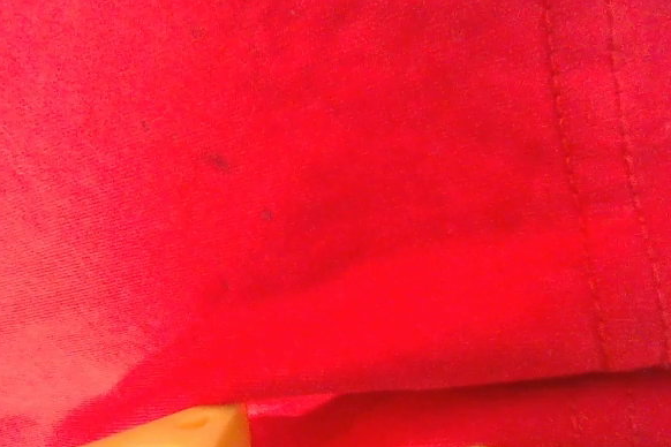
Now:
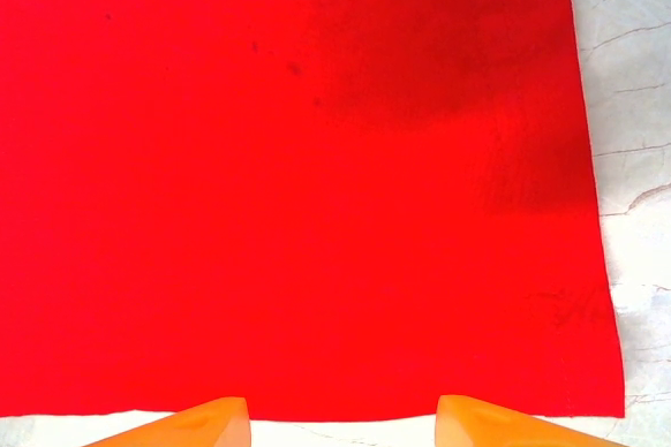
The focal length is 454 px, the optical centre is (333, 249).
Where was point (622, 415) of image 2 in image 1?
out of view
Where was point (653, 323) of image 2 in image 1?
out of view
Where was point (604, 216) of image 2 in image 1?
out of view
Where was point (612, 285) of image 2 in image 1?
out of view
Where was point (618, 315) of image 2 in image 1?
out of view
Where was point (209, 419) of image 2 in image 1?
on the gripper
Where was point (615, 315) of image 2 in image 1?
out of view
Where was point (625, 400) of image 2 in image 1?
out of view
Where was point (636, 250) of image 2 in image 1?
out of view
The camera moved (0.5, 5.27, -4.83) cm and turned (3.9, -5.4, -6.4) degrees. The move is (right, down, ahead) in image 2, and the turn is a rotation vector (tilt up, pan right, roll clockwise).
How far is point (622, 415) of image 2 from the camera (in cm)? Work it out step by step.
In image 1: out of view, so can't triangulate
Depth by eye ~ 13.8 cm
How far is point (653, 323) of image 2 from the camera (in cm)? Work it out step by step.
In image 1: out of view, so can't triangulate
Depth by eye ~ 12.5 cm
